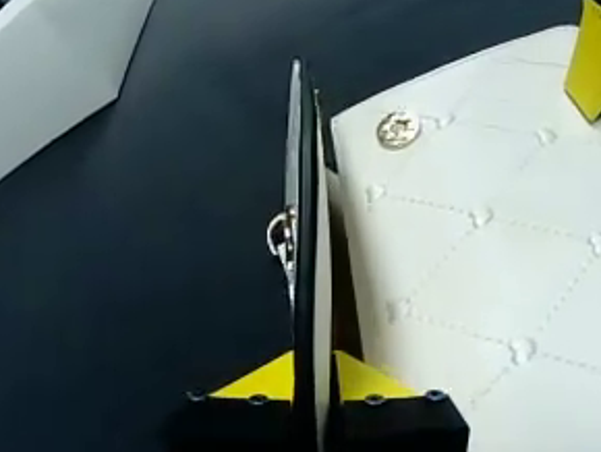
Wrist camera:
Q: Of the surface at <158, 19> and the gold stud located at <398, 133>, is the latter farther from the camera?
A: no
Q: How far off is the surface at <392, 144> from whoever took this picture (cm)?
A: ~18 cm
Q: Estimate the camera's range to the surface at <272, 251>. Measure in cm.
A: ~24 cm
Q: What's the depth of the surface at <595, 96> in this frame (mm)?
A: ~133 mm
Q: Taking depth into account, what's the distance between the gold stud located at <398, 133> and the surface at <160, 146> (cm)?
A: ~23 cm
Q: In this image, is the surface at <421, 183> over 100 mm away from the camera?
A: yes
